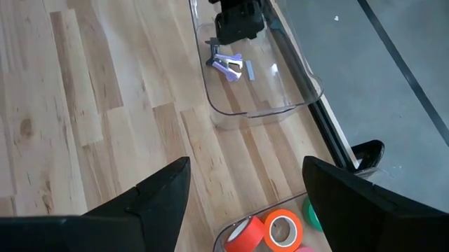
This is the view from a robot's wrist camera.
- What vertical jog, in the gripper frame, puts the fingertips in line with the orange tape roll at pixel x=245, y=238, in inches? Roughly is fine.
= down 7
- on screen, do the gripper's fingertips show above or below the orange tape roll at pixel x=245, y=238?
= above
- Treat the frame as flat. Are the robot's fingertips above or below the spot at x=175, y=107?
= below
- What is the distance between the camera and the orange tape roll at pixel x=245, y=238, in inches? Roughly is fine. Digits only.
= 12
